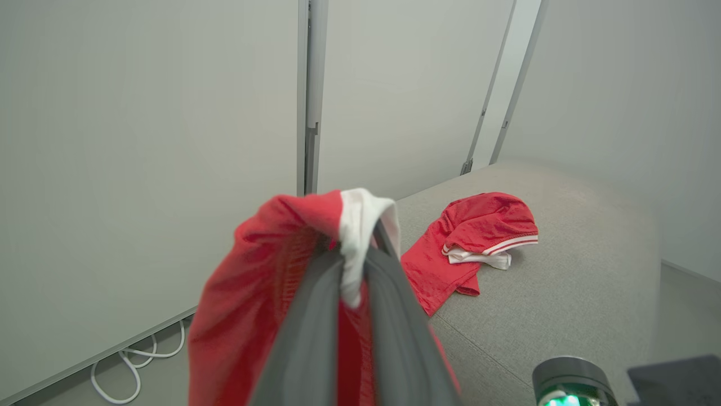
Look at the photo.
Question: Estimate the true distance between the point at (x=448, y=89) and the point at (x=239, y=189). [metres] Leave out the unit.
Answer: 0.898

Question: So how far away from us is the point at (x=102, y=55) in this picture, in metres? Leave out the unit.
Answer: 0.393

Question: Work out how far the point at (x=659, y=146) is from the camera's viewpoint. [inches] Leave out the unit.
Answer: 37.5

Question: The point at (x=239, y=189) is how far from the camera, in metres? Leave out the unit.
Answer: 0.645

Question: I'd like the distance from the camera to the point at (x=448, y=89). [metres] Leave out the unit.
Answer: 1.114

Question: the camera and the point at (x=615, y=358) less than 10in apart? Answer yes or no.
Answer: No

